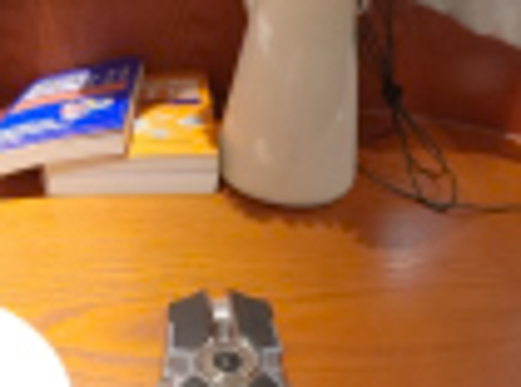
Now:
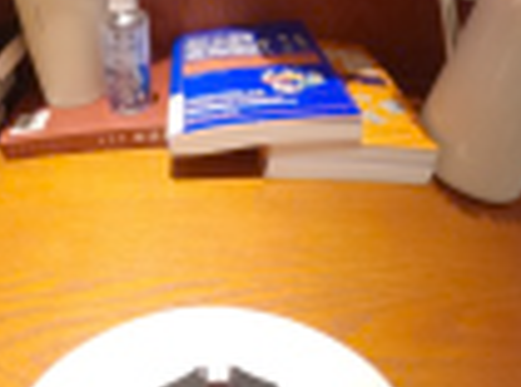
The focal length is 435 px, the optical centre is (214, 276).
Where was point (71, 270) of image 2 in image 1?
out of view
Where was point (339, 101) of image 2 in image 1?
[111, 120]
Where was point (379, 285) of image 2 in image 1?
[108, 284]
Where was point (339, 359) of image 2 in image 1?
[33, 344]
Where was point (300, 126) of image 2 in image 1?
[63, 145]
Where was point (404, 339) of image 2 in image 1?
[110, 333]
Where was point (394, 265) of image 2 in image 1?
[134, 267]
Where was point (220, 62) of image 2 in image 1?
[45, 98]
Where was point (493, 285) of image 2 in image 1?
[253, 286]
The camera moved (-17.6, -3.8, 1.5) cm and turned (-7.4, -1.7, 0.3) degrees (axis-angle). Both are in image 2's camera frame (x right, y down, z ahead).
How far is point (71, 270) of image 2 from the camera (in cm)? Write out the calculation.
Same point in image 1: out of view, so can't triangulate
Depth by eye ≈ 28.6 cm
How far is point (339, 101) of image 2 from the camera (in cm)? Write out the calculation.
Same point in image 1: (111, 120)
Lens distortion: too large to triangulate
Depth by eye ≈ 31.2 cm
